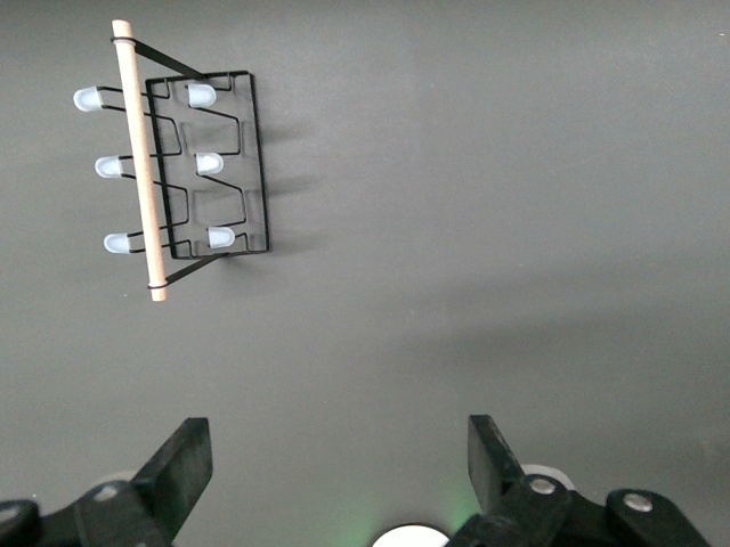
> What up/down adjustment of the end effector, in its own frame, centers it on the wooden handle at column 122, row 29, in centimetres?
24.3cm up
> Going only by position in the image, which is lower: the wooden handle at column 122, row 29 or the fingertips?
the fingertips
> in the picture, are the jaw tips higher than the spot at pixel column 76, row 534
yes
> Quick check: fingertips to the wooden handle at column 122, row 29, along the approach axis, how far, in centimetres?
20.4cm
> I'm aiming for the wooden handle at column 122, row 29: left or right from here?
left
